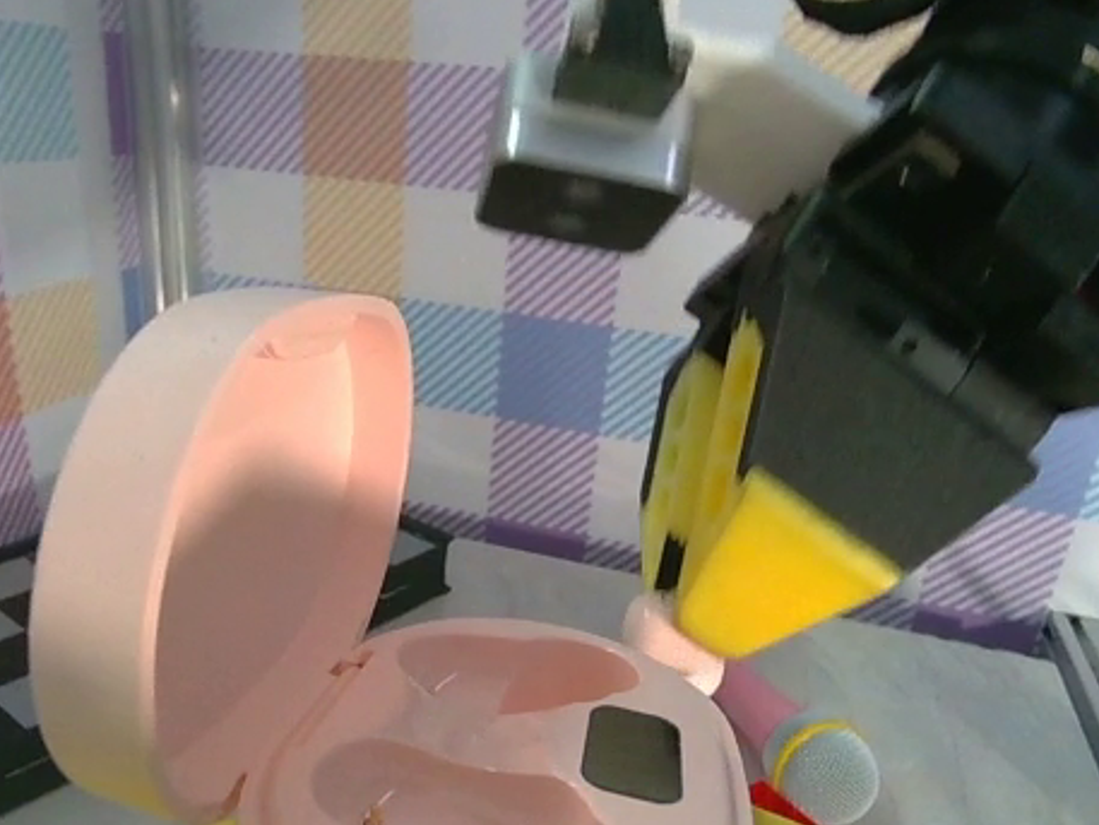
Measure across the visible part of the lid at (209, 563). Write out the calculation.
Physical size ~ 4.0 cm
Edge pixels: (133, 805), (296, 289)
Size in the image = sqrt((296 - 133)**2 + (805 - 289)**2) = 541 px
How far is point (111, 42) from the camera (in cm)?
71.5
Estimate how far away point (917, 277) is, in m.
0.174
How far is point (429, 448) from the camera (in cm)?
81.4
